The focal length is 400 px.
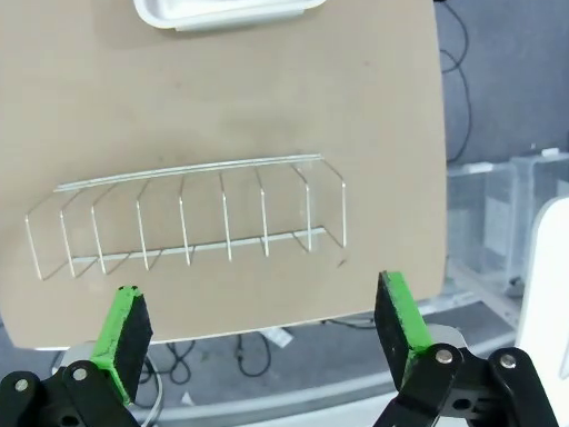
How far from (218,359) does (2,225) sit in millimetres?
1254

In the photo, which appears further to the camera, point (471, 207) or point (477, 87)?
point (471, 207)

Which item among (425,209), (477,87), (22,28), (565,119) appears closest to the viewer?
(22,28)

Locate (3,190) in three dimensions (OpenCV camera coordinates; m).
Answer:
(-0.332, -0.024, 0.397)

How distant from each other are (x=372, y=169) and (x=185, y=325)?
0.293 metres

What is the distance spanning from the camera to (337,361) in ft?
5.307

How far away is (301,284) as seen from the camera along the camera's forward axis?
482 mm

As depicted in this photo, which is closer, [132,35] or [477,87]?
[132,35]

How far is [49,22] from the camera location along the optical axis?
36.0cm

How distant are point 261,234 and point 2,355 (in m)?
1.614

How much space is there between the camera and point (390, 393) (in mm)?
1621

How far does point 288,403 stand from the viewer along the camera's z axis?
5.259 ft

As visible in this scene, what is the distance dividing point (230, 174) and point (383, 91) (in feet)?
0.650

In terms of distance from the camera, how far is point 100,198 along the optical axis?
1.376ft

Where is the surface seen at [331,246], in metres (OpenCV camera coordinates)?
(0.056, 0.039, 0.477)

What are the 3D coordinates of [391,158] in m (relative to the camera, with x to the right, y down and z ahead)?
(0.127, -0.064, 0.461)

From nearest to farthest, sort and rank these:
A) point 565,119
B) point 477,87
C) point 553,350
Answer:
point 553,350, point 477,87, point 565,119

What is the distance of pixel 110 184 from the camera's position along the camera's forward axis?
1.371 feet

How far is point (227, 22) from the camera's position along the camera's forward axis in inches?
15.25

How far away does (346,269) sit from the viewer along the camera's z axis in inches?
19.19

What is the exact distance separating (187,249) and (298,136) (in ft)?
0.572

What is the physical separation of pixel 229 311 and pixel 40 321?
0.251 meters

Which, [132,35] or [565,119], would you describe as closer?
[132,35]
